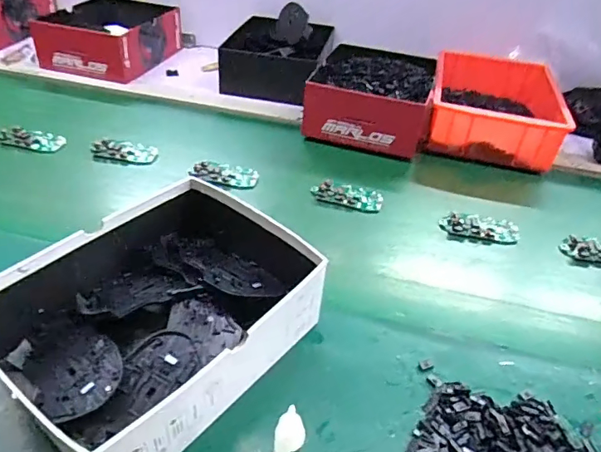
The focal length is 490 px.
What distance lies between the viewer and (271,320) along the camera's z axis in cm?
39.7

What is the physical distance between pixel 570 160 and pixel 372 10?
0.721 metres

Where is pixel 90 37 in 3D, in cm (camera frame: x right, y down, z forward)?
(-38.1, -34.2, 88.4)

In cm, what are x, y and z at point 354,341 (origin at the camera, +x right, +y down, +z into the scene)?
(5.4, 11.4, 48.2)

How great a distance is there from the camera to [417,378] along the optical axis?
45.1 centimetres

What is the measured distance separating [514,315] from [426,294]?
9.2 cm

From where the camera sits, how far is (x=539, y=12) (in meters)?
0.979

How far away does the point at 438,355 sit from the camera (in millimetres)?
472

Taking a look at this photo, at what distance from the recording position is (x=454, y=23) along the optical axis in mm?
1138

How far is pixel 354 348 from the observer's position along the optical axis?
0.475 meters

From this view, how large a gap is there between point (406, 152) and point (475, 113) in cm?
11.5

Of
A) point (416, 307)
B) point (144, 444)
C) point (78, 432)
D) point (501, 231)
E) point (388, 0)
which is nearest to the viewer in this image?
point (144, 444)

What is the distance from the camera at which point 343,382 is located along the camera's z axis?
44.4 cm

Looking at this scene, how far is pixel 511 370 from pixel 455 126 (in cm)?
40.6

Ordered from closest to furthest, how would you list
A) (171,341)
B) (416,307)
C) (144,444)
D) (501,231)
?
(144,444), (171,341), (416,307), (501,231)

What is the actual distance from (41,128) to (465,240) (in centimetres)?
65.3

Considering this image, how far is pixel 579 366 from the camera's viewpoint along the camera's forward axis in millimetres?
478

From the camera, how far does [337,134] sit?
768mm

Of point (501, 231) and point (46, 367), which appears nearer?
point (46, 367)

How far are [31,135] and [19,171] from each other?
0.094 meters

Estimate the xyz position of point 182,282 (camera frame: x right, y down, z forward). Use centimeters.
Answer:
(-11.5, 5.5, 47.4)

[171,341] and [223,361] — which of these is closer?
[223,361]

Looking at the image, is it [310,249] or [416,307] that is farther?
[416,307]
